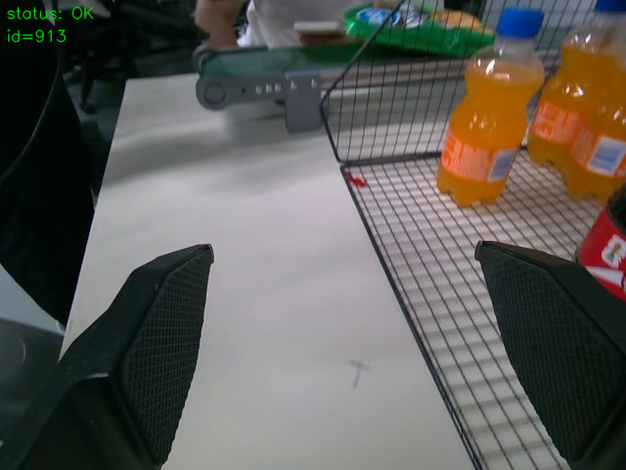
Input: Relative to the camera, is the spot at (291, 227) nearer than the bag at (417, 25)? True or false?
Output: True
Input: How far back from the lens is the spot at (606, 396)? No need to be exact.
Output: 6 centimeters
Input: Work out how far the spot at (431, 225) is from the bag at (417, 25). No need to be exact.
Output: 27 centimeters
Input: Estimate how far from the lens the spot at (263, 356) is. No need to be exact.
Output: 25 centimeters
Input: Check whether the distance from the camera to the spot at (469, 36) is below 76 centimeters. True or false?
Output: True
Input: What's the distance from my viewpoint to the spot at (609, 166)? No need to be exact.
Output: 34 centimeters
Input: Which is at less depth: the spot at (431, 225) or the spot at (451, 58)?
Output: The spot at (431, 225)
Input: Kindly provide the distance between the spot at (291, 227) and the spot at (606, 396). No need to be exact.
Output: 29 centimeters
